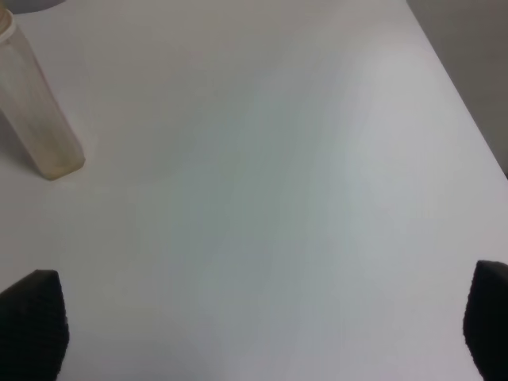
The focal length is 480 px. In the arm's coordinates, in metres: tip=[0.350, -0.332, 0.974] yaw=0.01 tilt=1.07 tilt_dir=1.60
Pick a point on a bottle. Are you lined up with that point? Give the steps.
Bottle: at (28, 105)
Where the gripper would land if lowered vertically: below the image
Offset right in the image ≈ -0.213 m
Offset up in the image ≈ 0.287 m
Image right, in the arm's axes = (cos(yaw), sin(yaw)) = (cos(0.01), sin(0.01)) = (1.000, 0.010)
Image up, in the arm's axes = (-sin(yaw), cos(yaw)) = (-0.010, 1.000)
Move = offset right · image right + offset up · image up = -0.213 · (1.000, 0.010) + 0.287 · (-0.010, 1.000) = (-0.216, 0.285) m
New position = tip + move = (0.350, -0.332) + (-0.216, 0.285) = (0.134, -0.047) m
Distance to move = √((-0.216)² + 0.285²) = 0.358 m
Lined up (within 0.02 m)? 0.358 ≥ 0.02, so no
